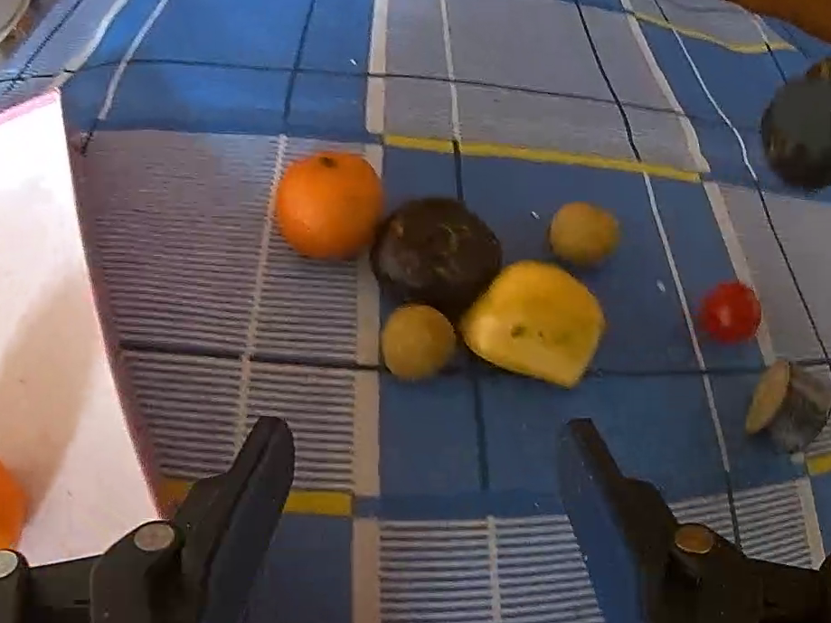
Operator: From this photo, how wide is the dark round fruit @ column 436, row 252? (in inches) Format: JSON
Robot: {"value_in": 1.6}
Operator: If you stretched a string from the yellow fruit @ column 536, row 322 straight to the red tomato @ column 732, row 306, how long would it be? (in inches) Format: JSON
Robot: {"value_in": 3.7}
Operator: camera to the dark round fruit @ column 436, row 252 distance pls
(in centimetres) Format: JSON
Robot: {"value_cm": 18.9}
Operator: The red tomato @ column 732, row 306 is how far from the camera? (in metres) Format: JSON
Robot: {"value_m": 0.203}
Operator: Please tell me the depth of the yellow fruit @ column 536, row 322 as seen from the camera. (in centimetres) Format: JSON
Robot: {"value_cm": 17.8}
